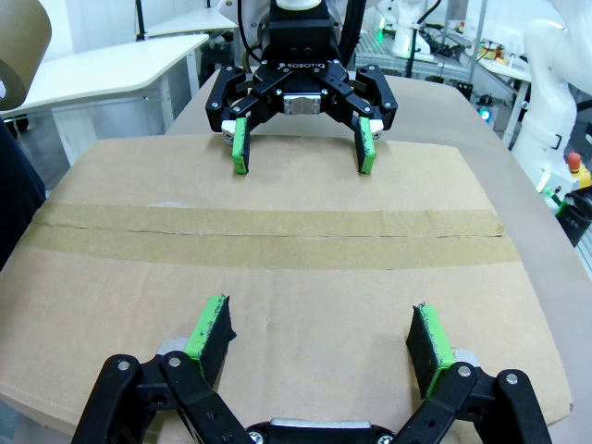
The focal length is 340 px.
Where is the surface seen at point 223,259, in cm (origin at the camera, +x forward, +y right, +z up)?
(17.9, -4.0, -1.8)

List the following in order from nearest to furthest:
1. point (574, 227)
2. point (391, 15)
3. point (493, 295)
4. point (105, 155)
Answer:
point (493, 295) → point (105, 155) → point (574, 227) → point (391, 15)

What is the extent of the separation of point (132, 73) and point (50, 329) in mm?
883

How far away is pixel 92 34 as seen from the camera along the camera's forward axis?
1292 millimetres

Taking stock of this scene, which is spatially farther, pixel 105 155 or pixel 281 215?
pixel 105 155

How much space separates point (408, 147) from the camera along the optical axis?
0.278 m

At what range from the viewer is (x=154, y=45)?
3.429ft

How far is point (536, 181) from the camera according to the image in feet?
1.876

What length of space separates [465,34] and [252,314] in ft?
6.303

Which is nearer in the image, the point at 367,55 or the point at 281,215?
the point at 281,215

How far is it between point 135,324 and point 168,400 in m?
0.067

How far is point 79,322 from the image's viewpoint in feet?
0.470

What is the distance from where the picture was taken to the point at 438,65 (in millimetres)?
1383

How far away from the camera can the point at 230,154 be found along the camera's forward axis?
26.5 centimetres

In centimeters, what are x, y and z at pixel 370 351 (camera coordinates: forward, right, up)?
(13.9, 3.3, -5.5)

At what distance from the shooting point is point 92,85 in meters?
0.758

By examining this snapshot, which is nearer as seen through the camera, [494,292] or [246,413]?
[246,413]

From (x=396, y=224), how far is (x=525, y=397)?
14.3cm

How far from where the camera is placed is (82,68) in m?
0.909

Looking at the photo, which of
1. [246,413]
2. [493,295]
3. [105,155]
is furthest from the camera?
[105,155]

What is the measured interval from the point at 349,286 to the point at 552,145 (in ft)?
2.069

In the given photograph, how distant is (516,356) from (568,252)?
0.322 m

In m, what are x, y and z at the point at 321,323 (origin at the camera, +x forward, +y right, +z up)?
(0.150, 0.011, -0.044)
